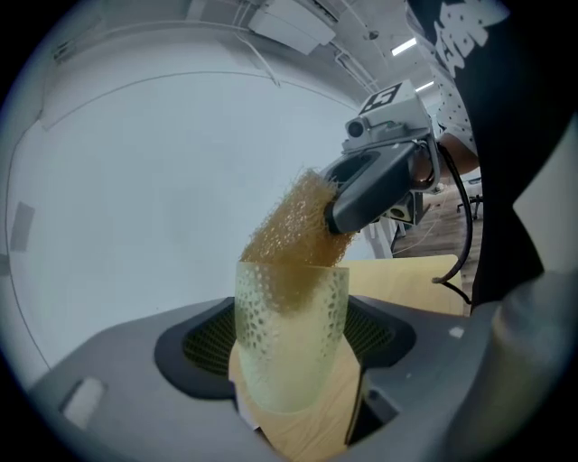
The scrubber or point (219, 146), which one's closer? the scrubber
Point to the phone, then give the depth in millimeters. not visible
